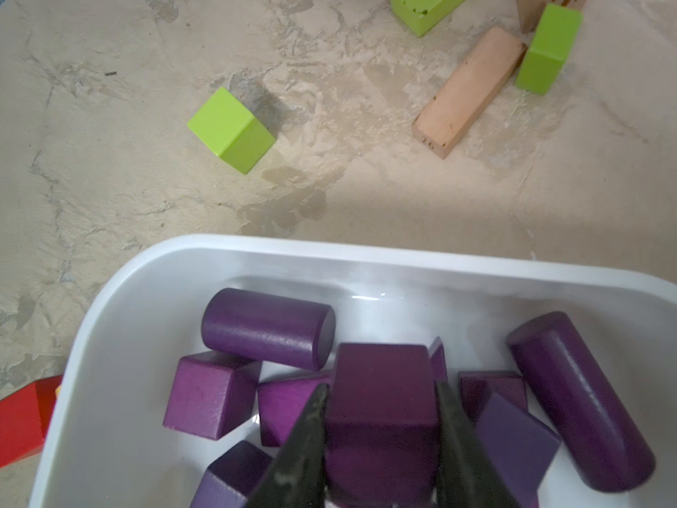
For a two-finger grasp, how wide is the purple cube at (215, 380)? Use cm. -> 4.0
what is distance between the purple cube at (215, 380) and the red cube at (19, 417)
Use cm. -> 11.0
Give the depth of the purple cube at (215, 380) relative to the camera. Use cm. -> 14.8
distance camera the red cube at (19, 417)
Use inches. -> 6.3
